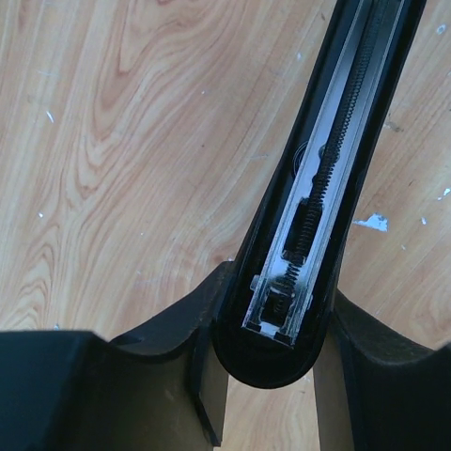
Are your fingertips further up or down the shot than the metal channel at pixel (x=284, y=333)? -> up
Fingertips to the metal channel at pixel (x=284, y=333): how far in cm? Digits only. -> 4.9
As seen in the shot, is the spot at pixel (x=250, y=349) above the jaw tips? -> no
